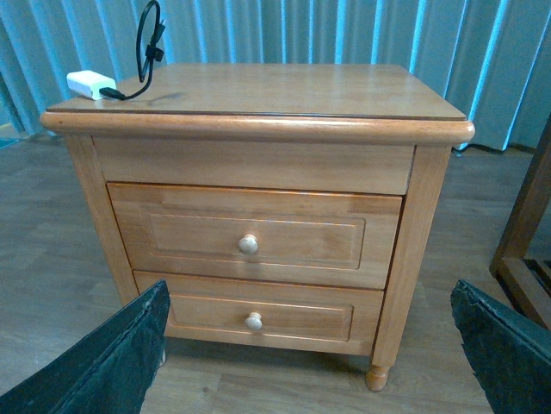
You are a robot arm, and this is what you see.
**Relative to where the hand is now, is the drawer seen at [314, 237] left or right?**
Right

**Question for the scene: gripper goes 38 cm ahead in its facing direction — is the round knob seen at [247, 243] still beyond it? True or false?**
False

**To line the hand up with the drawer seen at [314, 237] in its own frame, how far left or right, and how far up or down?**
4.1 cm to the right and 18.2 cm down

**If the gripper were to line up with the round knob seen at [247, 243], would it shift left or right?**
Left

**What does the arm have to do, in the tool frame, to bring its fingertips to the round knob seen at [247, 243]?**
4.7 cm to the left, 19.3 cm down and 29.2 cm forward

